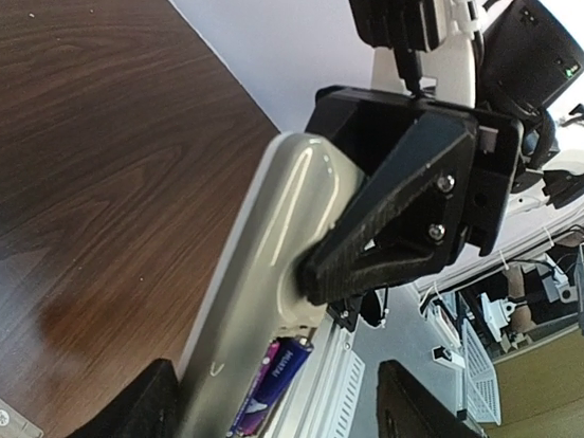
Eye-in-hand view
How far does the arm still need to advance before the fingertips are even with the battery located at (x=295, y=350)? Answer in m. About 0.011m.
